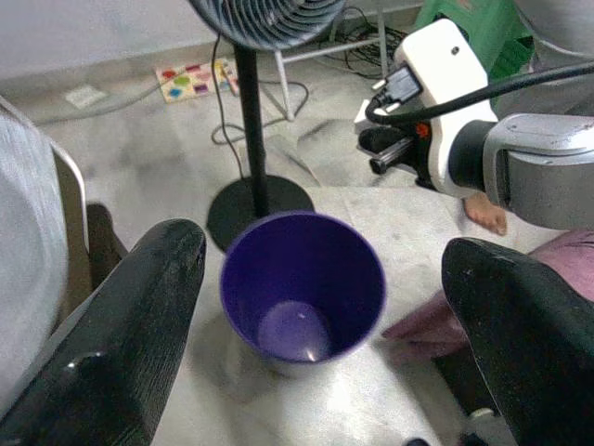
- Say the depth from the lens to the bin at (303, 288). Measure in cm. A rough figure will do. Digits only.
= 84
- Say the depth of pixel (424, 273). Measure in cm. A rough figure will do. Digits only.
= 94
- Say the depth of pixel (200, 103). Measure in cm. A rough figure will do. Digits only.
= 122
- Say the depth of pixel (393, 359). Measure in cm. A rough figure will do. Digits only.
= 83
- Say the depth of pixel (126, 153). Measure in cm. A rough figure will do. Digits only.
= 109
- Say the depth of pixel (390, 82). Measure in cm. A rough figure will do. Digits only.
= 23
